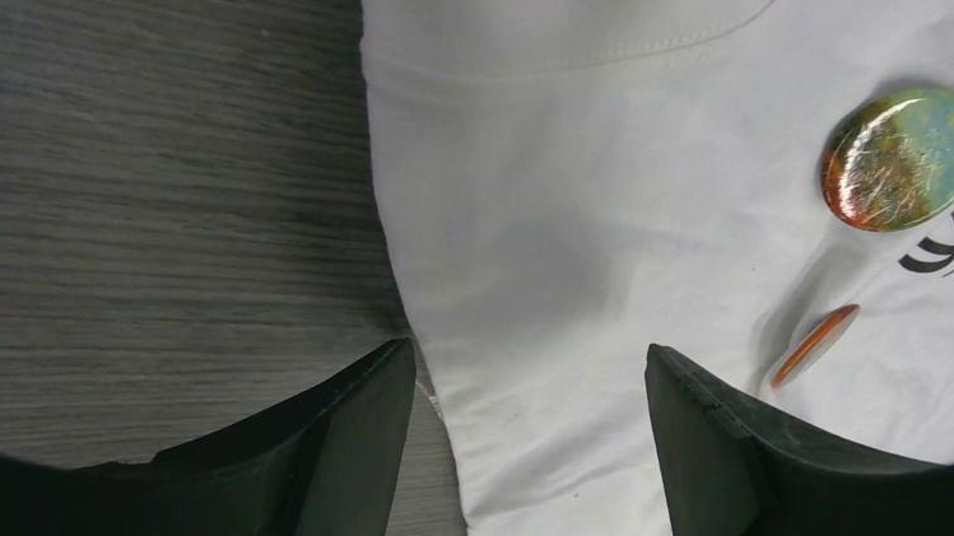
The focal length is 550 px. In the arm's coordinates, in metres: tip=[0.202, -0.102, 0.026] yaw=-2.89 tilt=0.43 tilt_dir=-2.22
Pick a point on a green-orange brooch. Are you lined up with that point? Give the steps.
Green-orange brooch: pixel (903, 158)
Spot straight below the gripper: (511, 322)
Error right in the picture ≈ 0.118 m
Error up in the picture ≈ 0.040 m
Picture right, in the arm's axes = (cos(yaw), sin(yaw)) = (cos(-2.89), sin(-2.89)) = (-0.969, -0.249)
Picture up, in the arm's axes = (-sin(yaw), cos(yaw)) = (0.249, -0.969)
Move = error right × picture right + error up × picture up = 0.118 × (-0.969, -0.249) + 0.040 × (0.249, -0.969) = (-0.104, -0.068) m
Goal = tip + move = (0.202, -0.102) + (-0.104, -0.068) = (0.098, -0.170) m
Length of the move = √((-0.104)² + (-0.068)²) = 0.124 m
Lined up (within 0.02 m)? 0.124 ≥ 0.02, so no
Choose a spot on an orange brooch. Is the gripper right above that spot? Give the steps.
Orange brooch: pixel (814, 345)
Spot straight below the gripper: (511, 322)
Error right in the picture ≈ 0.111 m
Error up in the picture ≈ -0.031 m
Picture right, in the arm's axes = (cos(yaw), sin(yaw)) = (cos(-2.89), sin(-2.89)) = (-0.969, -0.249)
Picture up, in the arm's axes = (-sin(yaw), cos(yaw)) = (0.249, -0.969)
Move = error right × picture right + error up × picture up = 0.111 × (-0.969, -0.249) + (-0.031) × (0.249, -0.969) = (-0.115, 0.002) m
Goal = tip + move = (0.202, -0.102) + (-0.115, 0.002) = (0.087, -0.100) m
Length of the move = √((-0.115)² + 0.002²) = 0.115 m
Lined up (within 0.02 m)? 0.115 ≥ 0.02, so no
